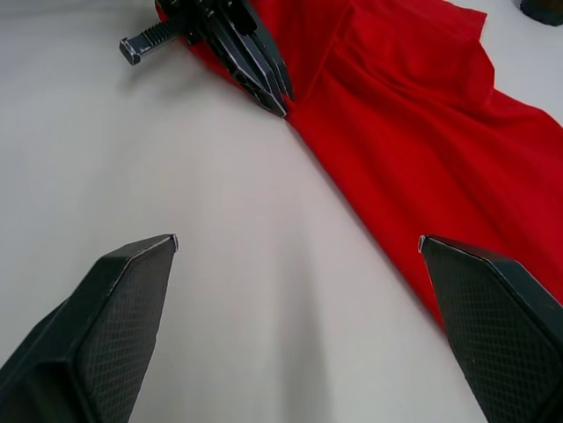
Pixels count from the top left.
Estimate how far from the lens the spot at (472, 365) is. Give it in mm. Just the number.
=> 75
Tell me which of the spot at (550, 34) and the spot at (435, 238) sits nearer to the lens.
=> spot at (435, 238)
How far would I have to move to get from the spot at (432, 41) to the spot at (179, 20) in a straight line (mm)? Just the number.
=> 208
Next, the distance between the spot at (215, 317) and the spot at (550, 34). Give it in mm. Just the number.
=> 442
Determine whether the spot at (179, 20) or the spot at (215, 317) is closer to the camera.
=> spot at (215, 317)
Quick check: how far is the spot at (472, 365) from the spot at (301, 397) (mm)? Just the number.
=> 78
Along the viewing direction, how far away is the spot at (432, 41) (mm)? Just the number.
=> 291
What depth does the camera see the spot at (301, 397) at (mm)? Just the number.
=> 133
